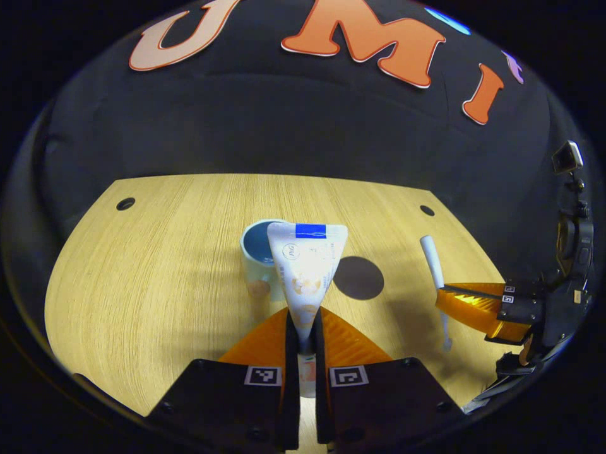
Q1. How far does the spot at (338, 118) lie from the point of view of this shot, in centimeters? Number only.
A1. 43.2

Q2. Between the toothpaste tube located at (305, 271) and the spot at (298, 196), which is at greater depth?
A2. spot at (298, 196)

Q3. What's the camera depth reading for the spot at (378, 207), in centimeters? Number only.
A3. 56.5

Q4. Check whether the distance from the camera to the spot at (310, 262) exceeds 20 centimetres.
A4. No.

Q5. Which is closest to the camera between the spot at (132, 234) and the spot at (317, 292)?
A5. spot at (317, 292)

